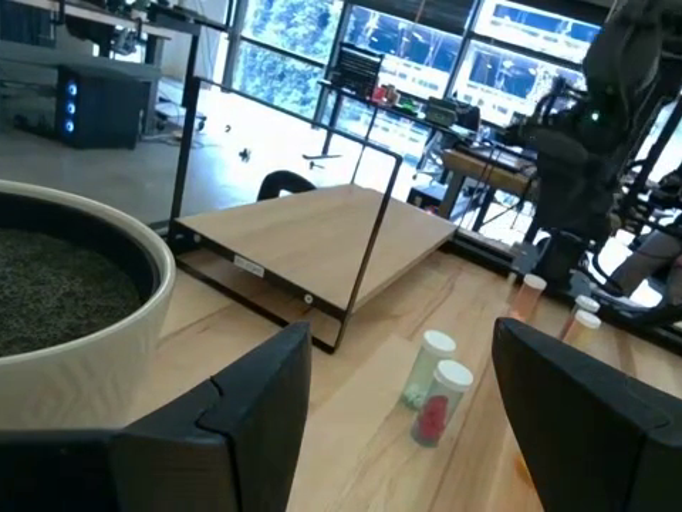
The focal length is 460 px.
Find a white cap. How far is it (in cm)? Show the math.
Position in the image: (451, 374)
Edge pixels: (437, 367), (471, 384)
Apparent span = sqrt((471 - 437)^2 + (384 - 367)^2) = 38 px
Actual span ≈ 2.6 cm
Depth = focal length * actual span / apparent span = 460 * 2.6 / 38 = 31.5 cm
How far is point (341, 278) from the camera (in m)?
0.44
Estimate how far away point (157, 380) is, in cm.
31.6
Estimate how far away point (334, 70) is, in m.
3.61
